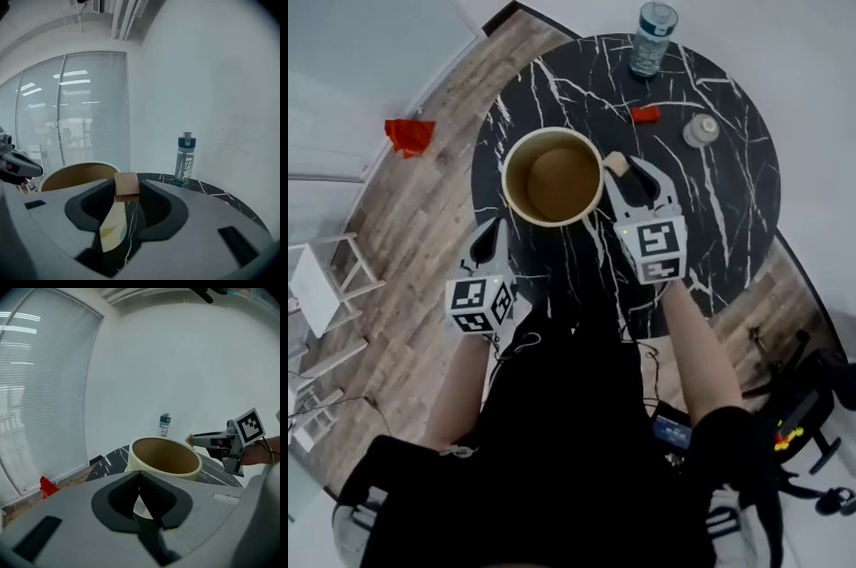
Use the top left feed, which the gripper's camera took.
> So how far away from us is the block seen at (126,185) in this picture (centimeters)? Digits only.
10.5
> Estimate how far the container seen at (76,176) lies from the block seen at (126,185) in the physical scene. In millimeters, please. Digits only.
194
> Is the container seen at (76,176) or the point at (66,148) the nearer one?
container seen at (76,176)
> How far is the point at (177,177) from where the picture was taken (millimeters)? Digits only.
330
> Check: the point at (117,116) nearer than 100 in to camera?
Yes.
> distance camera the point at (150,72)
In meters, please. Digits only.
0.932
